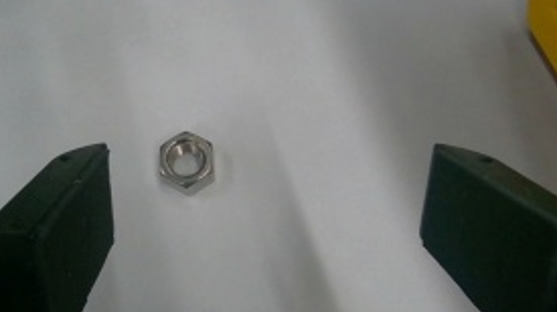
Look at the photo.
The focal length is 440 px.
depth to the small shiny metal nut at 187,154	18 cm.
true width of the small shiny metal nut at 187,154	2 cm.
